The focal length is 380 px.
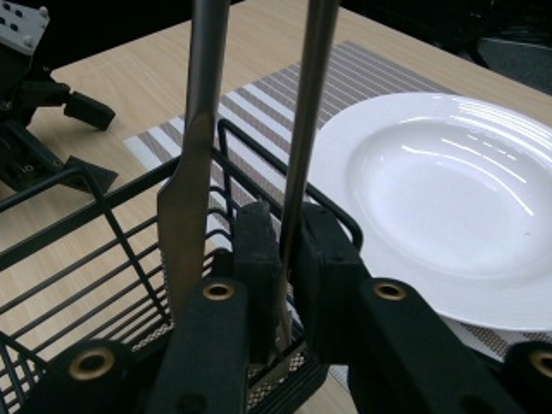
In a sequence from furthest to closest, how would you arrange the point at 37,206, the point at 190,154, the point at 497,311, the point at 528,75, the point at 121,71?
the point at 528,75 → the point at 121,71 → the point at 37,206 → the point at 497,311 → the point at 190,154

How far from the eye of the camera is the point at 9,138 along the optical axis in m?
0.24

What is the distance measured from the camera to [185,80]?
0.40m

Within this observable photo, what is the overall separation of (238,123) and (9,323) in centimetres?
24.3

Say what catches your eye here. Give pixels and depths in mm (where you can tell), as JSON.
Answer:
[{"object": "white plate", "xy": [476, 197], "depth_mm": 296}, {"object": "metal handle", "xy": [309, 130]}]

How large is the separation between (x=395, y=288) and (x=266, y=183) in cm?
24.0

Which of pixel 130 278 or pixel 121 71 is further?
pixel 121 71

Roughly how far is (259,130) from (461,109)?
173mm

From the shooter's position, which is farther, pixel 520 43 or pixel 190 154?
pixel 520 43

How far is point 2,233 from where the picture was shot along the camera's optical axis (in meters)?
0.27

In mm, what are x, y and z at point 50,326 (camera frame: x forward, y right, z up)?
(222, -140, -75)

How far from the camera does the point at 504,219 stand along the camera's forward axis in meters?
0.28

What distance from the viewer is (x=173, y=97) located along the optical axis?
0.38 metres

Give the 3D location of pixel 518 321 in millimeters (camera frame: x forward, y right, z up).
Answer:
(203, 125, -59)

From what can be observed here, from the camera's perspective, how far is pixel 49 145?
0.33 metres

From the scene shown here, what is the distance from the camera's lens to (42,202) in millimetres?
288

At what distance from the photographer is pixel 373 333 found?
6.3 cm

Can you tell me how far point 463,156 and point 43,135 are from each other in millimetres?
376
